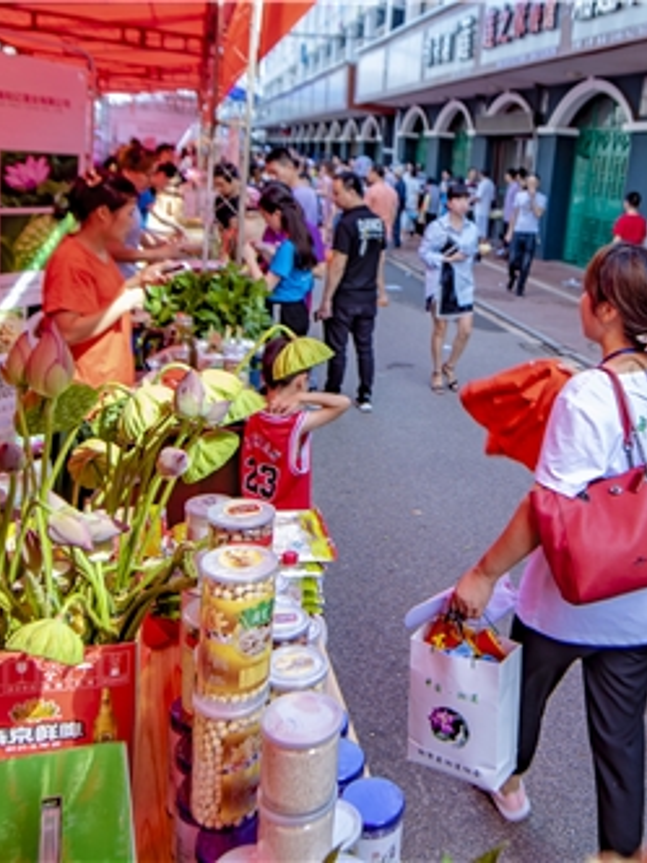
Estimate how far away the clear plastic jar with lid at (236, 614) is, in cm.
135.5
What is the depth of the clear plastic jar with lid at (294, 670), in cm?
156.8
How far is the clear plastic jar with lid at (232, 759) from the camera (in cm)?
138.4
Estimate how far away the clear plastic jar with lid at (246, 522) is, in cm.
165.2
